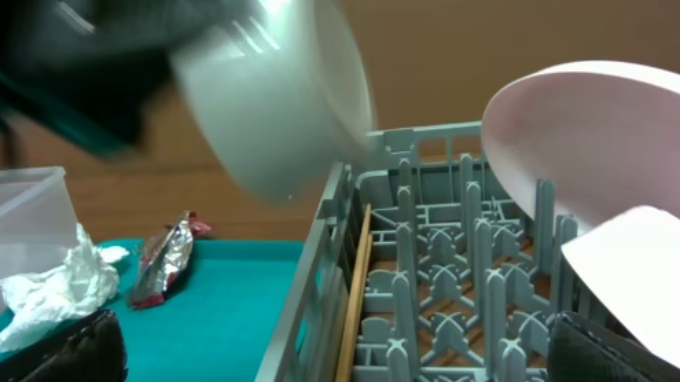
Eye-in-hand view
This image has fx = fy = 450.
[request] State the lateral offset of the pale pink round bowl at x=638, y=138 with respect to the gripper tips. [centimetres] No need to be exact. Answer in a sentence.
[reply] For the fingers to line up with the pale pink round bowl, the hand should shift 16 centimetres right.
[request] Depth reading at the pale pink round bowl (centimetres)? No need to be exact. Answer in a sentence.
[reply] Seen from the camera, the pale pink round bowl lies at a depth of 24 centimetres.
